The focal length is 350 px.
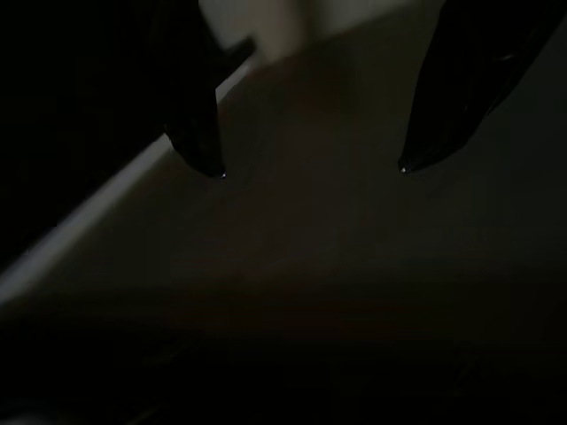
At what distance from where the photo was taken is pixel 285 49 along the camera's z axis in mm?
870

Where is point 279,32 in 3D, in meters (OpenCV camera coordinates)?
(-0.010, -0.461, 0.861)

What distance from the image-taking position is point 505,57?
0.220 feet

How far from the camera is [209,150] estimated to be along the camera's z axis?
3.99 inches

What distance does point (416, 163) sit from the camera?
0.333 feet

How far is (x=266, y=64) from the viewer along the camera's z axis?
2.763ft

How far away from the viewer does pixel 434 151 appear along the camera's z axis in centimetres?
9.4

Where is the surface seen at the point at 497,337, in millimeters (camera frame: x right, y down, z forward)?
(60, 34, 97)

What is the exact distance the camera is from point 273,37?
34.10 inches

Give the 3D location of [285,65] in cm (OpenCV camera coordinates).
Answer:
(0.5, -35.3, 80.3)

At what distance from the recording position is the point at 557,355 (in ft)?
0.295

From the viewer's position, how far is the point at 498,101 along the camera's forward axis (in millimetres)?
77
